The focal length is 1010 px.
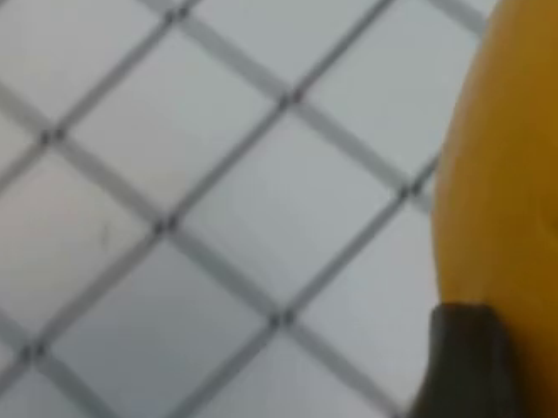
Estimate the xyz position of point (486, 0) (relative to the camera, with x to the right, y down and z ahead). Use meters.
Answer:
(0.052, -0.053, 0.253)

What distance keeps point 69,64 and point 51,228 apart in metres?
0.043

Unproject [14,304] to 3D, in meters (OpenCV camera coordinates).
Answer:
(-0.066, 0.024, 0.263)

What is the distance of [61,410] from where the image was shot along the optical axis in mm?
257

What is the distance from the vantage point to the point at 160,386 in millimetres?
253

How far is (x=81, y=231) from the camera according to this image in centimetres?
26.3

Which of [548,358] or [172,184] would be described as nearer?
[548,358]

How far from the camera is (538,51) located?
0.093 metres

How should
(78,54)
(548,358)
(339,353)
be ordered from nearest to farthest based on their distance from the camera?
(548,358)
(339,353)
(78,54)

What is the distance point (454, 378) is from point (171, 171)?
0.577ft

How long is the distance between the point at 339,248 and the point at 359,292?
0.039 feet

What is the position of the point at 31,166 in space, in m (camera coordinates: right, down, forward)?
(-0.063, -0.011, 0.269)

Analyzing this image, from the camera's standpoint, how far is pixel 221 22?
0.874 ft

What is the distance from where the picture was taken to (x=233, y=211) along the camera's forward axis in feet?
0.841

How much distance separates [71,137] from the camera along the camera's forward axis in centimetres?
26.8

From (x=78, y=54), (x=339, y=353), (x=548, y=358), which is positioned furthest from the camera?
(x=78, y=54)

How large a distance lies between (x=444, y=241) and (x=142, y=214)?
159 mm

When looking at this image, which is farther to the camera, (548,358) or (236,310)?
(236,310)

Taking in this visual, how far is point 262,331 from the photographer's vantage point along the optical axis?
25.0 cm

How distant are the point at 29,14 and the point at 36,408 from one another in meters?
0.103

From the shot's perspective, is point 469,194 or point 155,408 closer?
point 469,194

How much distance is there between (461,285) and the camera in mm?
104
